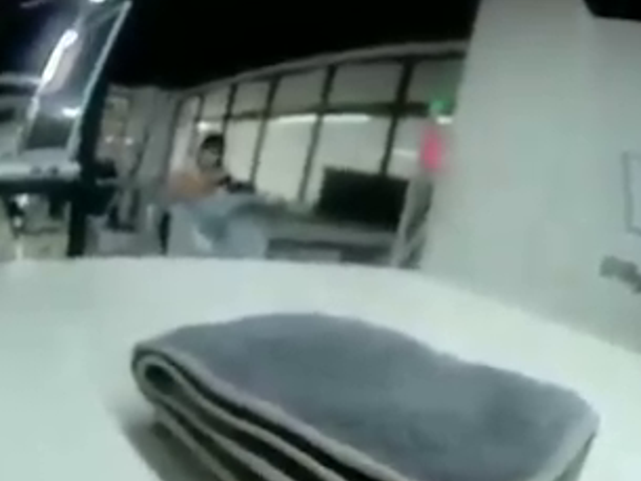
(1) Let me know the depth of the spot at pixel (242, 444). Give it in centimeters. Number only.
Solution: 13.7
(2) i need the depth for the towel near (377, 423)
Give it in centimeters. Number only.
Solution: 13.9
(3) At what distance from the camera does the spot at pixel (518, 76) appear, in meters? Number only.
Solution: 2.511
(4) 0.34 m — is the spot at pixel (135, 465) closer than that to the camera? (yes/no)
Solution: yes
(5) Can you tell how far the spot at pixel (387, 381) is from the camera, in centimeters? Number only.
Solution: 18.3
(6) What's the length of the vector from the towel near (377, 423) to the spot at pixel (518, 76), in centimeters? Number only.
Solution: 288.9
